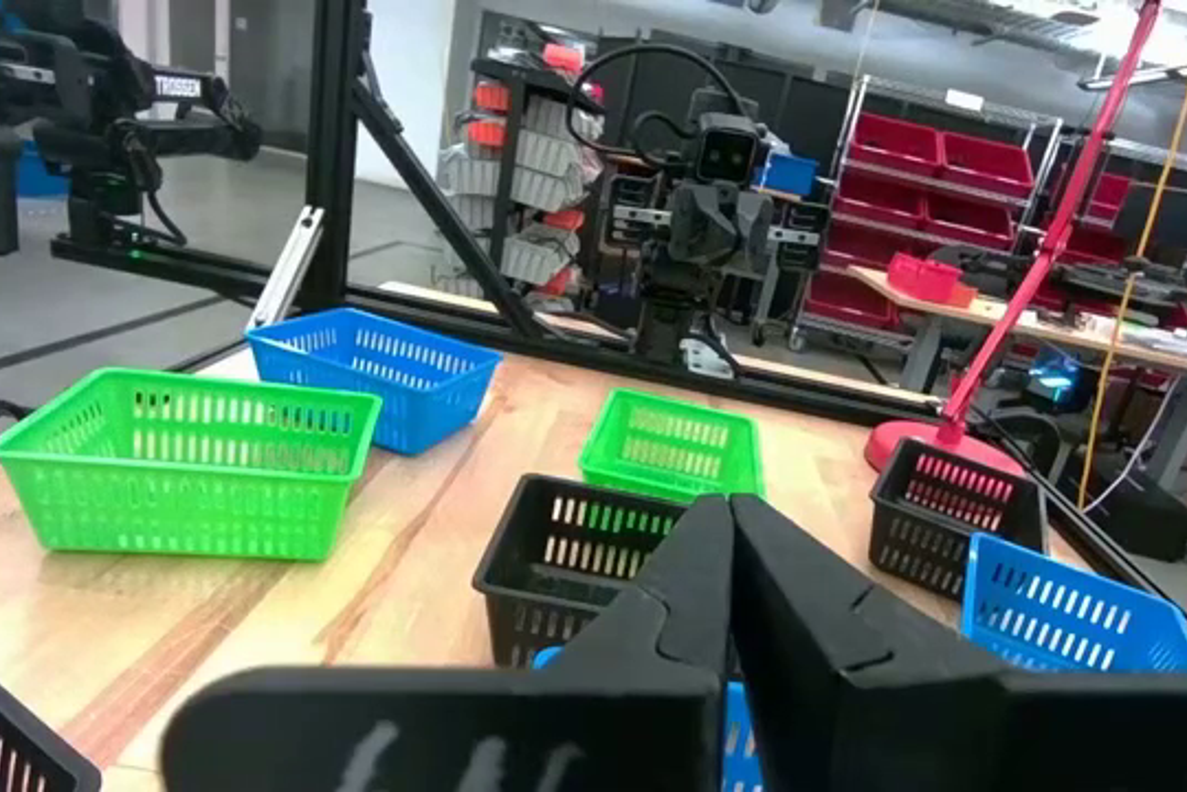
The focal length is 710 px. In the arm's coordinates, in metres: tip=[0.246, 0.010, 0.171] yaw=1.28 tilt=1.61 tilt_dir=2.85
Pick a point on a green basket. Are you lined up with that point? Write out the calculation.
Green basket: at (225, 471)
Spot straight below the gripper: below the image
Gap right in the image ≈ -0.186 m
Gap up in the image ≈ 0.197 m
Image right, in the arm's axes = (cos(yaw), sin(yaw)) = (cos(1.28), sin(1.28)) = (0.287, 0.958)
Image up, in the arm's axes = (-sin(yaw), cos(yaw)) = (-0.958, 0.287)
Move = gap right · image right + gap up · image up = -0.186 · (0.287, 0.958) + 0.197 · (-0.958, 0.287) = (-0.242, -0.122) m
Target = tip + move = (0.246, 0.010) + (-0.242, -0.122) = (0.004, -0.112) m
Distance to move = √((-0.242)² + (-0.122)²) = 0.271 m
Lined up (within 0.02 m)? 0.271 ≥ 0.02, so no
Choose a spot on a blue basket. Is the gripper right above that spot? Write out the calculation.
Blue basket: at (1060, 619)
Spot straight below the gripper: below the image
Gap right in the image ≈ 0.259 m
Gap up in the image ≈ 0.250 m
Image right, in the arm's axes = (cos(yaw), sin(yaw)) = (cos(1.28), sin(1.28)) = (0.287, 0.958)
Image up, in the arm's axes = (-sin(yaw), cos(yaw)) = (-0.958, 0.287)
Move = gap right · image right + gap up · image up = 0.259 · (0.287, 0.958) + 0.250 · (-0.958, 0.287) = (-0.165, 0.320) m
Target = tip + move = (0.246, 0.010) + (-0.165, 0.320) = (0.081, 0.330) m
Distance to move = √((-0.165)² + 0.320²) = 0.360 m
Lined up (within 0.02 m)? 0.360 ≥ 0.02, so no
